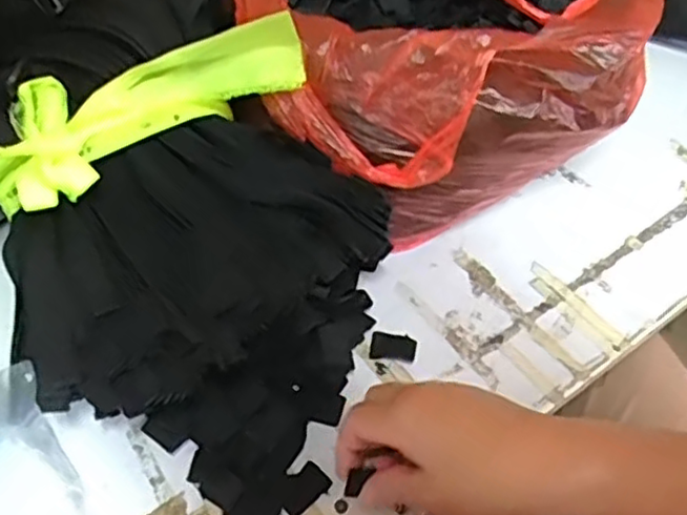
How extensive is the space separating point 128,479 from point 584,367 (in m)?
0.30

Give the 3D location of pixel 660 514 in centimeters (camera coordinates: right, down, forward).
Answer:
(14.5, 11.8, 32.2)

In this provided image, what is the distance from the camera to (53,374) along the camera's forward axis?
38.9 cm

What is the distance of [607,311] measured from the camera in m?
0.48

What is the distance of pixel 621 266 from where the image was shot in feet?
1.63

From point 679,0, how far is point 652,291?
0.865ft

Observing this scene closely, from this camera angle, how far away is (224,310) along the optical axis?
40.4cm

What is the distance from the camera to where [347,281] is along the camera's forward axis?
482 mm

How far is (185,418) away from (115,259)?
0.362ft

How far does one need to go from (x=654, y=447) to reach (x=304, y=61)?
288mm

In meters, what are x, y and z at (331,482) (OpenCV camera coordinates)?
(-0.007, 0.135, 0.420)

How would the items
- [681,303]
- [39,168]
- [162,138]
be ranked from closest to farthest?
1. [39,168]
2. [162,138]
3. [681,303]

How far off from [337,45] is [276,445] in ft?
0.80

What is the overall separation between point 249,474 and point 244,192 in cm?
17.0

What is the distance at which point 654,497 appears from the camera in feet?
1.06

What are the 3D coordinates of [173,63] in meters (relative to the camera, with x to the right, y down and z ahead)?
(-0.102, -0.117, 0.424)

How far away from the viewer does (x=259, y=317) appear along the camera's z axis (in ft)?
1.36

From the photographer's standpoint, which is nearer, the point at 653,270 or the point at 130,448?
the point at 130,448

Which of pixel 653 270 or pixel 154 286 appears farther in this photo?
pixel 653 270

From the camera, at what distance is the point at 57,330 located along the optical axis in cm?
38.8

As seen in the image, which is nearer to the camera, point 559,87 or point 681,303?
point 559,87

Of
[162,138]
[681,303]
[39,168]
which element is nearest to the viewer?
[39,168]

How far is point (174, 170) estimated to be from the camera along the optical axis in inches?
17.04
